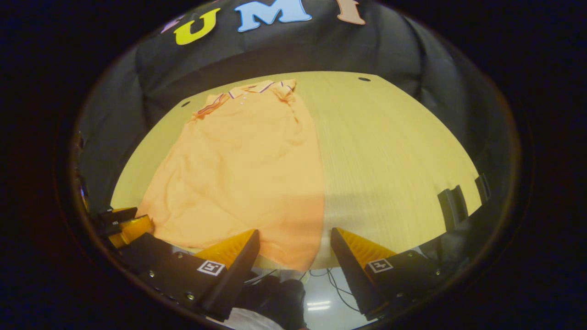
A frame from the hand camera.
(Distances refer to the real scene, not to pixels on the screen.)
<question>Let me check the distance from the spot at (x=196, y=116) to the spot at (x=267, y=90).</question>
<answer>Approximately 24 cm.</answer>
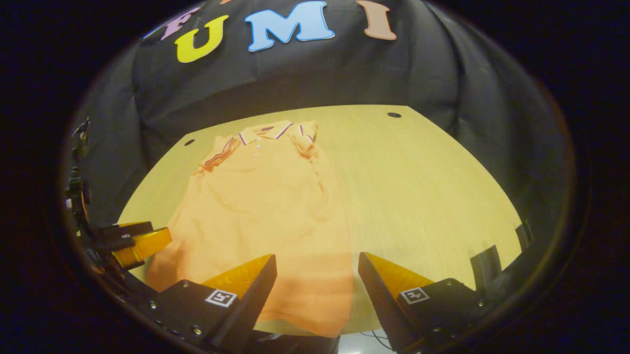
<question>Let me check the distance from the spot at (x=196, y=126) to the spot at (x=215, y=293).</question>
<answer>Approximately 88 cm.</answer>
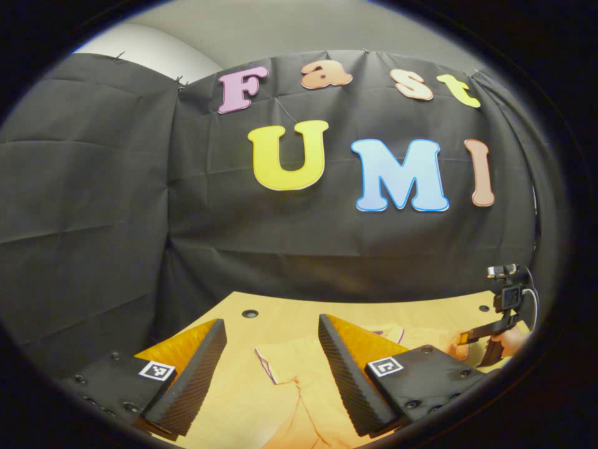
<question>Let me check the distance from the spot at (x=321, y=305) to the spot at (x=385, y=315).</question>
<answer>Approximately 25 cm.</answer>
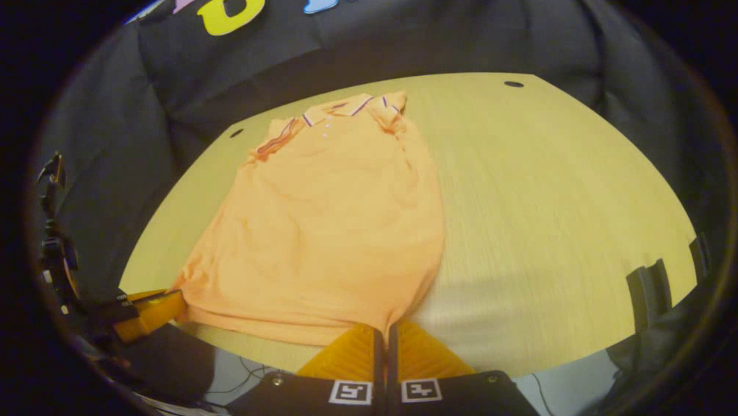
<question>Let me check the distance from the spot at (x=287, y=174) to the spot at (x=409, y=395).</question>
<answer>Approximately 36 cm.</answer>
